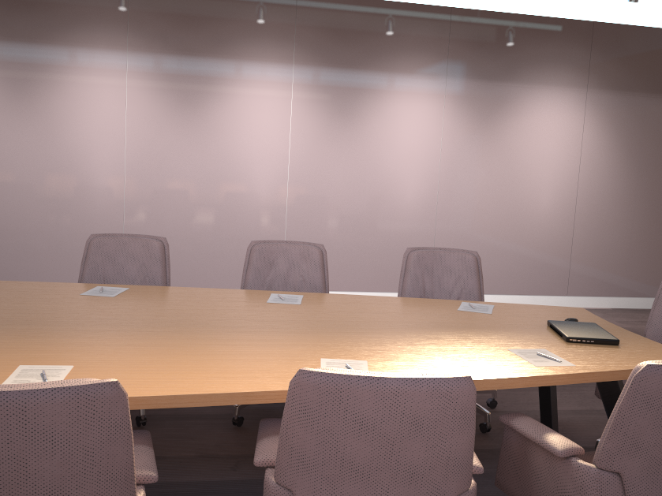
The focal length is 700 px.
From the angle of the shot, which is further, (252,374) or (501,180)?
(501,180)

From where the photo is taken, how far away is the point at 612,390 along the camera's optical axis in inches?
116

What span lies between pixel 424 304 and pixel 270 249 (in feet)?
3.59

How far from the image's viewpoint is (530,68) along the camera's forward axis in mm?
7193

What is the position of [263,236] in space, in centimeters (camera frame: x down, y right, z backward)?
(-11, -67, -695)

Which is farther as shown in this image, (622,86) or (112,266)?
(622,86)

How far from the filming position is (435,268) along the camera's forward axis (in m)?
4.35

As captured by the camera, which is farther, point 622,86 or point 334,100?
point 622,86

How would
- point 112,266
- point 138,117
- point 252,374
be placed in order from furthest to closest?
point 138,117 > point 112,266 > point 252,374

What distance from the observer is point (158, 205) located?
6.73m

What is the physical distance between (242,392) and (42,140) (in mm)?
5135

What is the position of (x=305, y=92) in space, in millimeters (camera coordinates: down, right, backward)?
(-1519, -247, -6825)

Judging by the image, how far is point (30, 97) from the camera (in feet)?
21.0

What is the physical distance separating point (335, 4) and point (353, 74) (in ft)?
2.25

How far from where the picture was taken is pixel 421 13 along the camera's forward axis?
692cm

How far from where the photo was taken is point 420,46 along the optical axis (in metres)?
6.96

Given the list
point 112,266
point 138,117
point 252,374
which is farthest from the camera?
point 138,117

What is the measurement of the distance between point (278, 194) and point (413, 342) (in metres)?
4.24

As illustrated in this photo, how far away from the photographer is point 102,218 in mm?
6655

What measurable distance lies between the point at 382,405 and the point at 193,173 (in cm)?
532

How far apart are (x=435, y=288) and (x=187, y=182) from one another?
129 inches

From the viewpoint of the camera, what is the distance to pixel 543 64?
721 centimetres

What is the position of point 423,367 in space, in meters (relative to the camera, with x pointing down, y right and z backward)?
(0.43, 0.33, -2.52)
